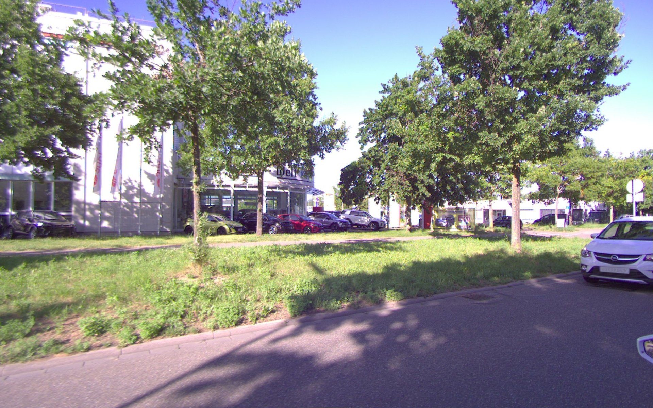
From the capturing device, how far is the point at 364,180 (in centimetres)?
2317

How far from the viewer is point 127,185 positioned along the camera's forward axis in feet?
71.6

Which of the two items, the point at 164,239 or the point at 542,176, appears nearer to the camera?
the point at 164,239

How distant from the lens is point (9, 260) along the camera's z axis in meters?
8.93

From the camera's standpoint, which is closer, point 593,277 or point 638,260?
point 638,260

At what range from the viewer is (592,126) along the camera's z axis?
1165cm

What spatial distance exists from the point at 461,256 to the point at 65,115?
17.7m

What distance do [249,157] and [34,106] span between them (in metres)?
8.22

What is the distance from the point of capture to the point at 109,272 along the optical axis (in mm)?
7502

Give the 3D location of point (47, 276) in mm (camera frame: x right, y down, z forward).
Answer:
(-5794, 1384, 6881)

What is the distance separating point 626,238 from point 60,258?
1456 cm

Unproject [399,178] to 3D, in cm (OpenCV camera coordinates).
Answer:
(478, -181, 2268)

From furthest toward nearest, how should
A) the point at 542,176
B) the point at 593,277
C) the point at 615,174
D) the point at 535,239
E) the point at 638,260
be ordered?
the point at 615,174
the point at 542,176
the point at 535,239
the point at 593,277
the point at 638,260

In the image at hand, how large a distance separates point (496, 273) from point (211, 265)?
6.63 m

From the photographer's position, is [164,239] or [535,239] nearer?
[164,239]

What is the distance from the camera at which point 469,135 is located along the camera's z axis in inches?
539

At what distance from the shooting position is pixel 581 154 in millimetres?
34753

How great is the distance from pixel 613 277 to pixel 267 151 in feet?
44.5

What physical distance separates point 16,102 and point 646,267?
19325 millimetres

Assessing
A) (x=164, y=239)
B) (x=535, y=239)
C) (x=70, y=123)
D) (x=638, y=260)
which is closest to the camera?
(x=638, y=260)

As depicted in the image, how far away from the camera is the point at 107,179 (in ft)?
70.5

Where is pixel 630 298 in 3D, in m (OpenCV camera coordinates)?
(5.58, 1.63, 6.20)

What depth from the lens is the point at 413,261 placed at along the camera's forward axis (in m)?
9.55
